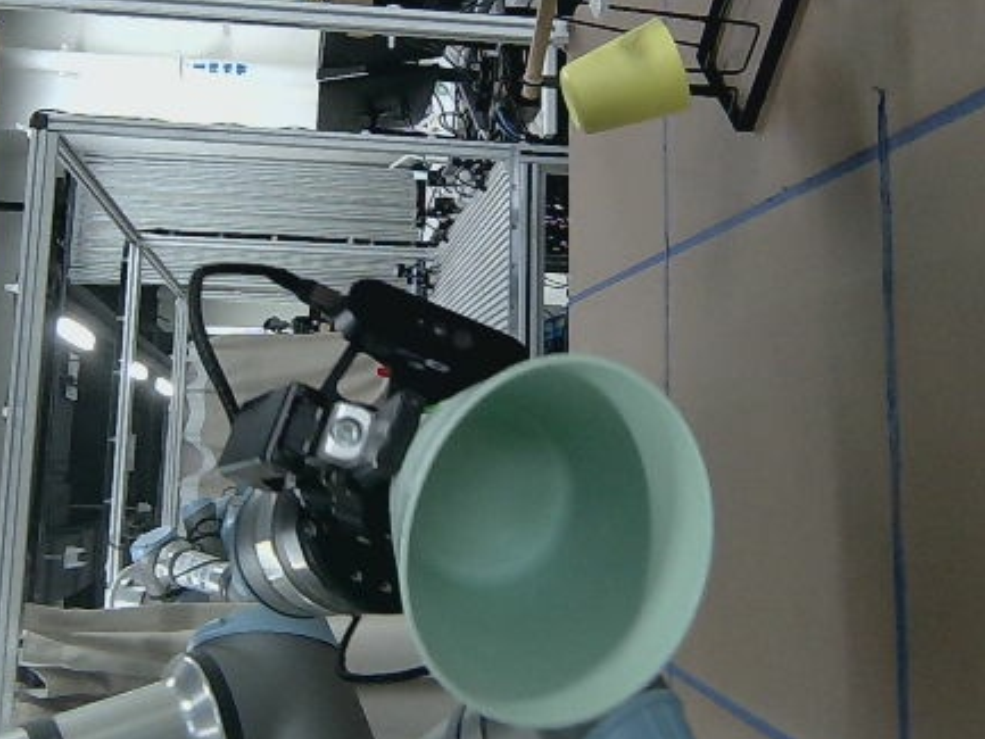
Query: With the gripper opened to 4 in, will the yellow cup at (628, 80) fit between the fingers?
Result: yes
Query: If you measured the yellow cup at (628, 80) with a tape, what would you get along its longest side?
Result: 3.7 in
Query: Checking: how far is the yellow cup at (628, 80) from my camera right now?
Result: 31.7 in
